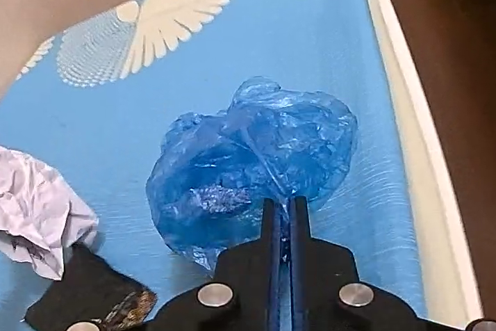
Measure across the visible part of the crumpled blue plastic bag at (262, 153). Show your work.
Real size ≈ 7.8 cm
Edge pixels: (152, 219), (345, 104)
Size in the image = sqrt((345 - 152)^2 + (219 - 104)^2) = 225 px
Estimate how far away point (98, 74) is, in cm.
41.7
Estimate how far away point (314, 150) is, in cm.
13.5
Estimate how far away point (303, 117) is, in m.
0.14
